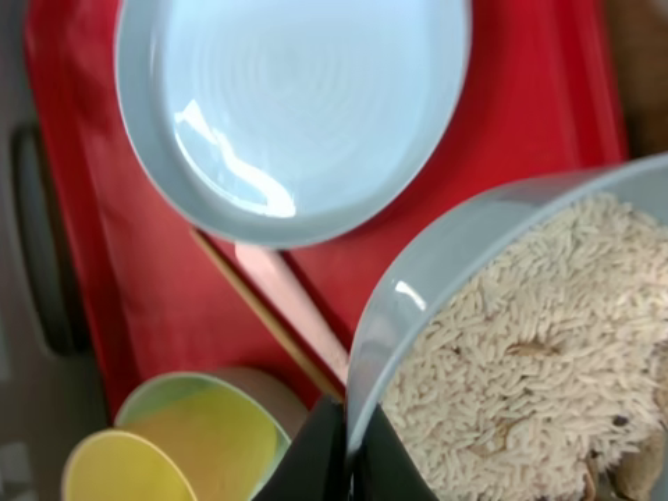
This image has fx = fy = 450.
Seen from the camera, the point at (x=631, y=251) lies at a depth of 4.7 in.
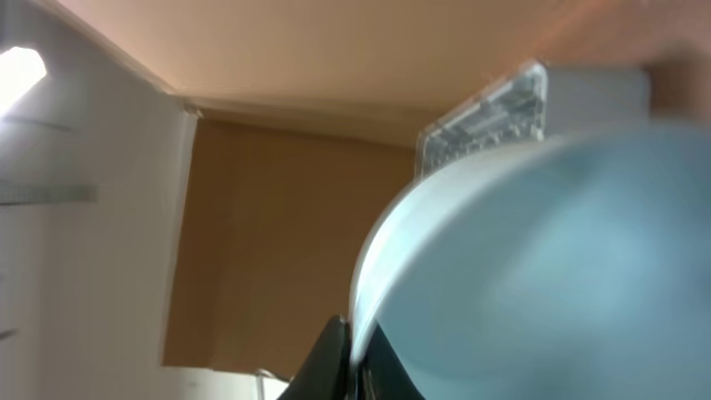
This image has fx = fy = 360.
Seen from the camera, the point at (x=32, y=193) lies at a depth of 93.9 in.
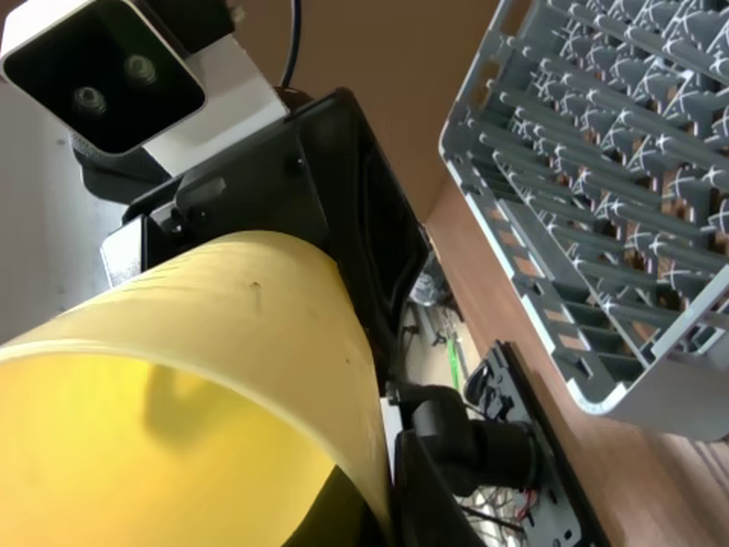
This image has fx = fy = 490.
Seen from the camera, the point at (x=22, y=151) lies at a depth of 74.5 in.
